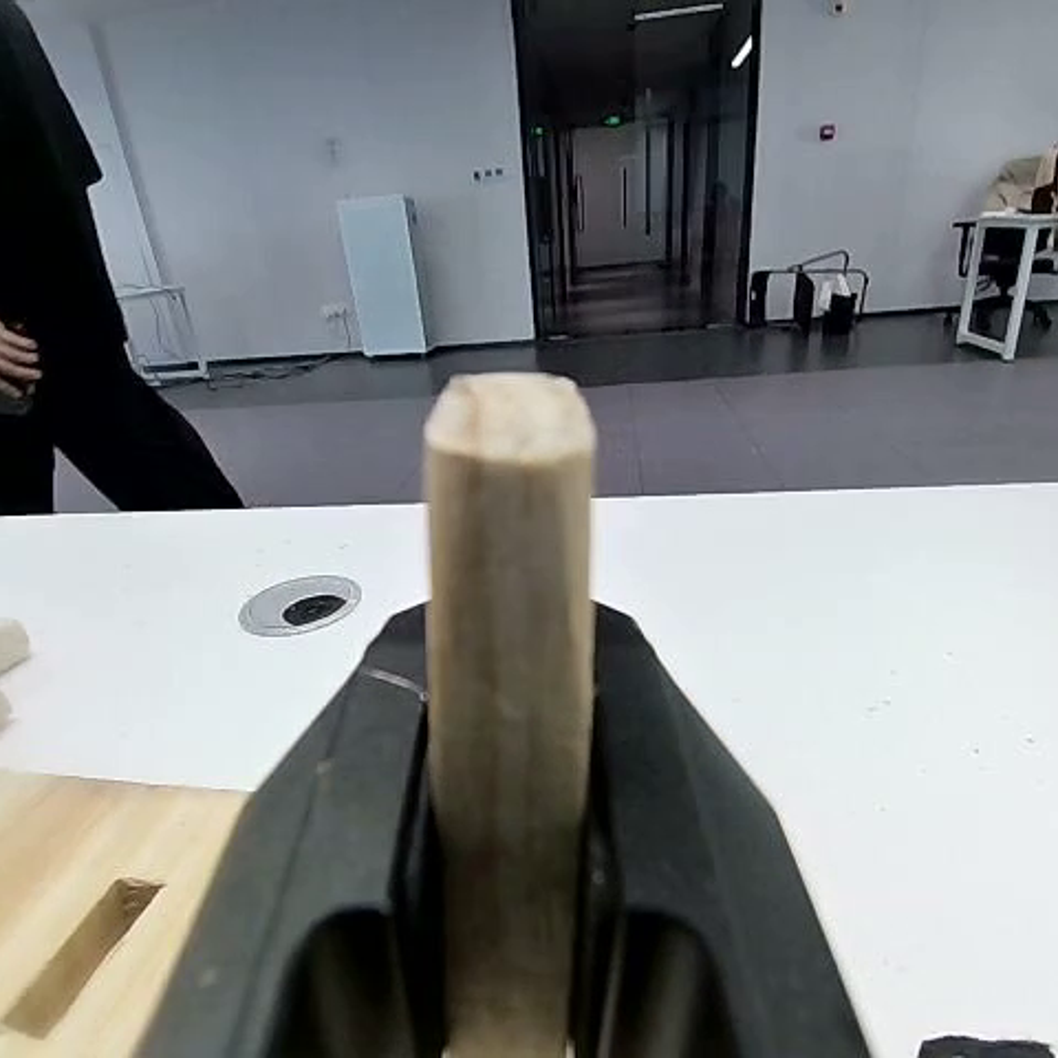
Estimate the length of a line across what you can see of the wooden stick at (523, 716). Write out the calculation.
True size ≈ 1.4 cm
Opposite edges: (430, 716), (591, 716)
Apparent size = 591 - 430 = 161 px
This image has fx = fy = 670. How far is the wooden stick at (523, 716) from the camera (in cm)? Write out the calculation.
Distance from the camera = focal length · true size / apparent size = 670 · 1.4 / 161 = 5.8 cm
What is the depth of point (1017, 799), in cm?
17.8
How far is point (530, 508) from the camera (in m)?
0.055
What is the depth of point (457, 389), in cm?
6.3
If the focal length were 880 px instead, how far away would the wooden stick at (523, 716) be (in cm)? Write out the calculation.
Distance from the camera = focal length · true size / apparent size = 880 · 1.4 / 161 = 7.7 cm
